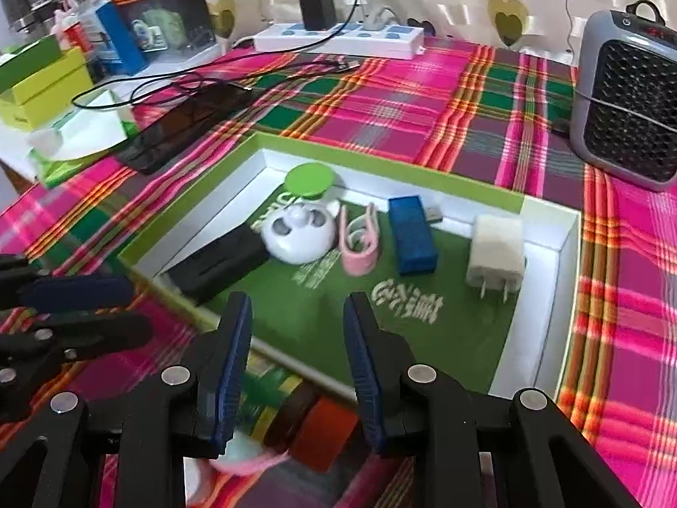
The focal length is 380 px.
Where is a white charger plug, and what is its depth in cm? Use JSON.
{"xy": [495, 257], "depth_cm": 18.0}
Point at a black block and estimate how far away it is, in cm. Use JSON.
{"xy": [218, 263], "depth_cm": 21.4}
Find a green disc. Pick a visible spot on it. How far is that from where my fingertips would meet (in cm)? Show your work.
Where the fingertips would meet: at (297, 311), depth ≈ 12.9 cm
Green disc: at (309, 179), depth ≈ 24.1 cm
Ahead = object depth - fingertip depth = 24.1 - 12.9 = 11.2 cm
Right of the fingertips ≈ 0.9 cm
Down from the fingertips ≈ -5.5 cm
Straight-line distance = √(ahead² + right² + down²) = √(11.2² + 0.9² + (-5.5)²) = 12.5 cm
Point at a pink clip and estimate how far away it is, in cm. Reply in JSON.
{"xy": [358, 242], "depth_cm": 22.4}
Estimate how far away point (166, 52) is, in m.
0.607
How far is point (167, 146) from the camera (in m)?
0.357
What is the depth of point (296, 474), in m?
0.138
